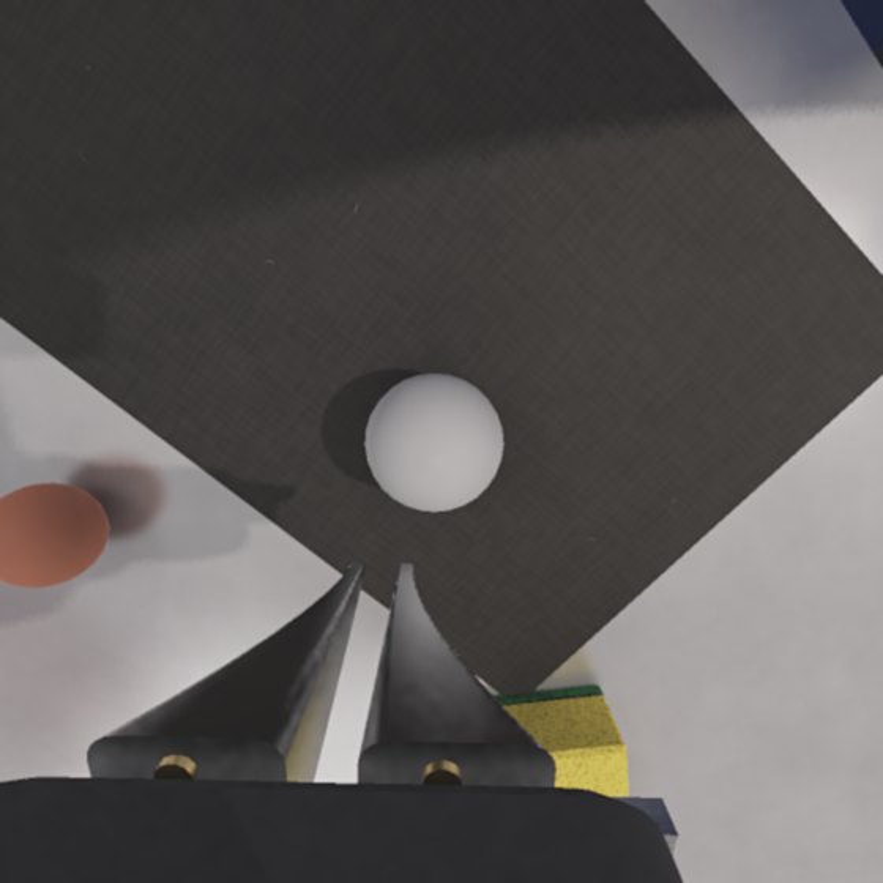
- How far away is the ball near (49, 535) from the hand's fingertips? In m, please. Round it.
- 0.14 m.
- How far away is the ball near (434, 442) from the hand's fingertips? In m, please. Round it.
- 0.04 m.
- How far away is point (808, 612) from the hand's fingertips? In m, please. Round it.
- 0.22 m.
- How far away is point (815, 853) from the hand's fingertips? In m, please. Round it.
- 0.33 m.
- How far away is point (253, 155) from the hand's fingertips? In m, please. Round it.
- 0.16 m.
